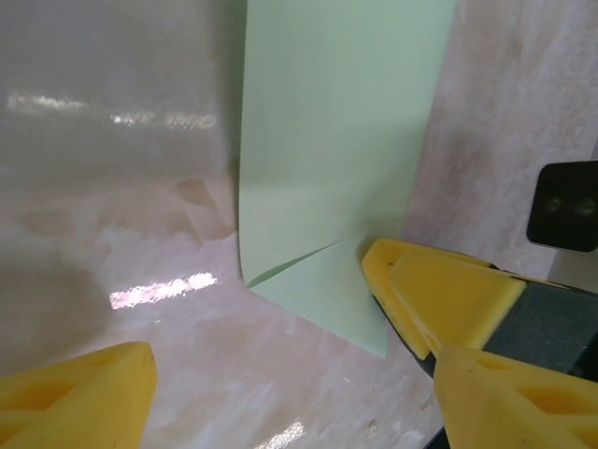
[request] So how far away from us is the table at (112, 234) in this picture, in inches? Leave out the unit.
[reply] 3.7
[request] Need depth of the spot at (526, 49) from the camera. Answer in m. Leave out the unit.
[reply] 0.238
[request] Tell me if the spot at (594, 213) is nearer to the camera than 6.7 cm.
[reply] No
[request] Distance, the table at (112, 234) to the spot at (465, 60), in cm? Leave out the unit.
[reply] 18.7
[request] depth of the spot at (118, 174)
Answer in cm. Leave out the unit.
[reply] 9.0
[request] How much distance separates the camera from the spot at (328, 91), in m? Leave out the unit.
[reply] 0.129
